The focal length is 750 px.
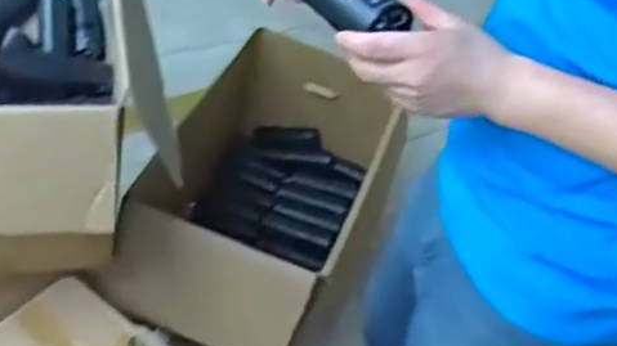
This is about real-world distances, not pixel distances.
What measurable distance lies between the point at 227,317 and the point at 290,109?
0.767 metres

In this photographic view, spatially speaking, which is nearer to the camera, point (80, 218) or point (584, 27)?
point (584, 27)

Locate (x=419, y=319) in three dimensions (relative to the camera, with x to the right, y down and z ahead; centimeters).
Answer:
(12.1, 16.2, 83.9)

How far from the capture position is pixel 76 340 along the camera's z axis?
41.45 inches

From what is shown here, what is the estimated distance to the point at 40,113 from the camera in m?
0.917

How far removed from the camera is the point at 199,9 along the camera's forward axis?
2.504m

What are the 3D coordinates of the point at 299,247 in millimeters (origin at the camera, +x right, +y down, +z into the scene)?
(-23, 169, 1697)

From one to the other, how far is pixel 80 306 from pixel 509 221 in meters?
0.680

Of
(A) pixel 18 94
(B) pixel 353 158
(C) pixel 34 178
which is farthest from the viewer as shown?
(B) pixel 353 158

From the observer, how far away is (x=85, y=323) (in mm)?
1088

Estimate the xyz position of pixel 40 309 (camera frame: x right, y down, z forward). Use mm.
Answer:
(-398, 203, 1089)

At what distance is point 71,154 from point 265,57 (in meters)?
0.958

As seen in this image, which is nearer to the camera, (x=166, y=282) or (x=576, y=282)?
(x=576, y=282)

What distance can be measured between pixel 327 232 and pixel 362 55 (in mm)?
1056

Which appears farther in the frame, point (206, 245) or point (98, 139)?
point (206, 245)

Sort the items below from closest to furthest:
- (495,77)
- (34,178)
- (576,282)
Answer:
1. (495,77)
2. (576,282)
3. (34,178)

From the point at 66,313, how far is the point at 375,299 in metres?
0.463

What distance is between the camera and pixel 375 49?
62.9 centimetres

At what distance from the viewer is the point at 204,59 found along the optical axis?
2529 millimetres

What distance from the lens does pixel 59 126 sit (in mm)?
931

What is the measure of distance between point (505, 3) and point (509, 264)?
250 mm

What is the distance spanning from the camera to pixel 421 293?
856mm

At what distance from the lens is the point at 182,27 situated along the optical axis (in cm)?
251.1
